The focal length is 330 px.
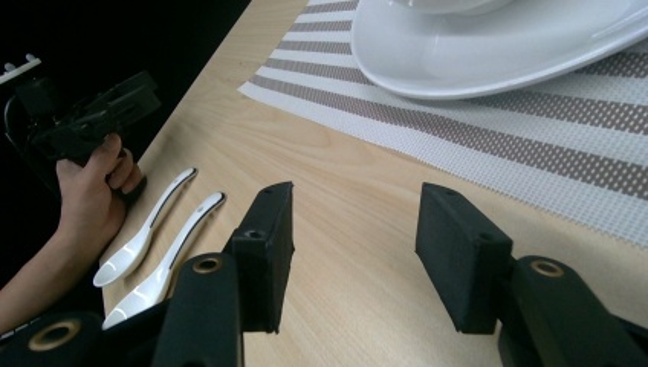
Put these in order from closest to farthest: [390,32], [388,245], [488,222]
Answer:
[488,222] < [388,245] < [390,32]

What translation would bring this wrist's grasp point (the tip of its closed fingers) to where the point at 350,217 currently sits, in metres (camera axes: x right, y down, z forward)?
(0.006, 0.012, 0.066)

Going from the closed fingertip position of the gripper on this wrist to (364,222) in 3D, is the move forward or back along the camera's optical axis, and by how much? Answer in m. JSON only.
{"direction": "forward", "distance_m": 0.059}

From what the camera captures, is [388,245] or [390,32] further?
[390,32]

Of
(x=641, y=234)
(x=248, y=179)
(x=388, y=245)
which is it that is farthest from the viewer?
(x=248, y=179)

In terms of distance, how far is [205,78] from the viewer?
0.457 m

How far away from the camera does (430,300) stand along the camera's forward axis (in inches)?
5.22

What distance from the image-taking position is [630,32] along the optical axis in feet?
0.369

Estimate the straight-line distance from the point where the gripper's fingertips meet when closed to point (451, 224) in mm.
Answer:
39

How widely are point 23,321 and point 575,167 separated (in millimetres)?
490

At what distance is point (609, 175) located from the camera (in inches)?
4.51

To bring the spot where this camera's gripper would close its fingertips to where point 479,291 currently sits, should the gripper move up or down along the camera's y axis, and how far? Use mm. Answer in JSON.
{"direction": "down", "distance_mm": 17}

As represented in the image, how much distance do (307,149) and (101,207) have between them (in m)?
0.264

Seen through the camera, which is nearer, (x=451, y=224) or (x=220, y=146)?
(x=451, y=224)

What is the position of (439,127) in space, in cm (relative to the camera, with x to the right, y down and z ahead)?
(5.8, -2.8, 16.7)

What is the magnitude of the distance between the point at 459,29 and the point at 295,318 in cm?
18.1

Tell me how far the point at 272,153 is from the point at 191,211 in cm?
10.1

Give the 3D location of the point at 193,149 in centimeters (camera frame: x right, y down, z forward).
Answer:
(-14.3, -3.8, 36.5)

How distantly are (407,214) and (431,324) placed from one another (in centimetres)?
5.0

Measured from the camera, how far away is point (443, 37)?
0.625 feet

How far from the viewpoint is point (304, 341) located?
0.161 metres

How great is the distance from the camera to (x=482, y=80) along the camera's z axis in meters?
0.145

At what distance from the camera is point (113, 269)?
29.9 centimetres

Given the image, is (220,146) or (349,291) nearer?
(349,291)

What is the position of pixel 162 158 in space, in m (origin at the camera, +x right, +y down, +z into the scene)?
(-0.201, -0.031, 0.414)

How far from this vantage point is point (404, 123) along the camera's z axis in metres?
0.184

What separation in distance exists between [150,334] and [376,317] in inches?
4.00
